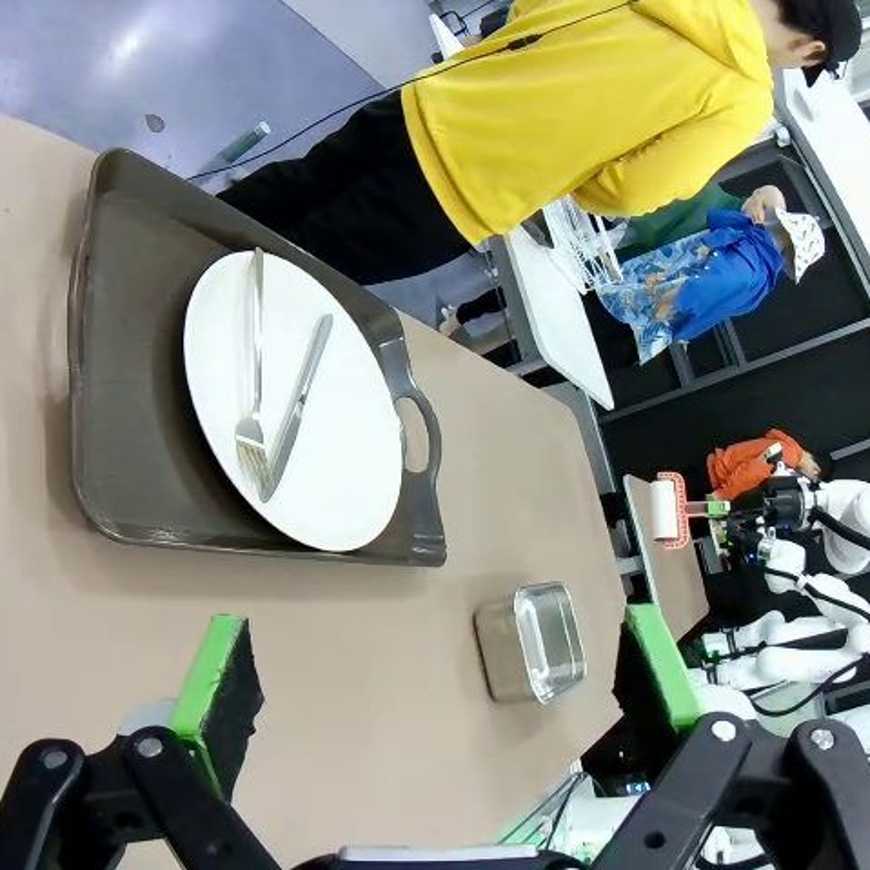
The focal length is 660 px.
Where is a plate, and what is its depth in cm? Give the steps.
Pixel: (338, 493)
Edge pixels: (222, 260), (363, 543)
Apparent size = √((363 - 222)² + (543 - 260)²) = 316 px
True size ≈ 24.9 cm
Depth = focal length · true size / apparent size = 660 · 24.9 / 316 = 52.0 cm
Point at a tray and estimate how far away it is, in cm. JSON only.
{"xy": [151, 487], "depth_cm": 38.5}
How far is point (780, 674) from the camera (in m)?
1.77
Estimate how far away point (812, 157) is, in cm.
368.1
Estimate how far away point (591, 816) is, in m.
1.00
